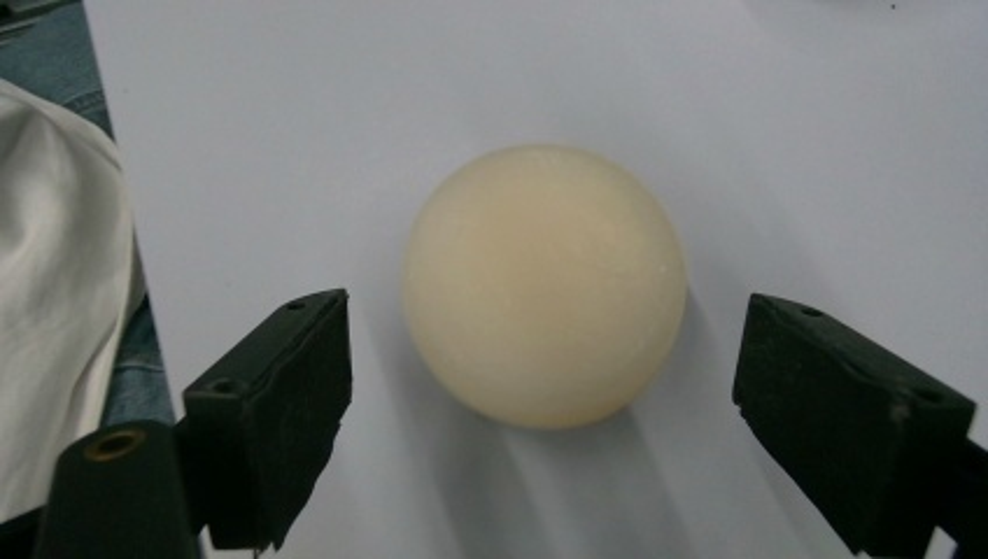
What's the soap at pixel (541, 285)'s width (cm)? 6.4 cm
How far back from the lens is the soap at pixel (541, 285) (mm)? 110 mm
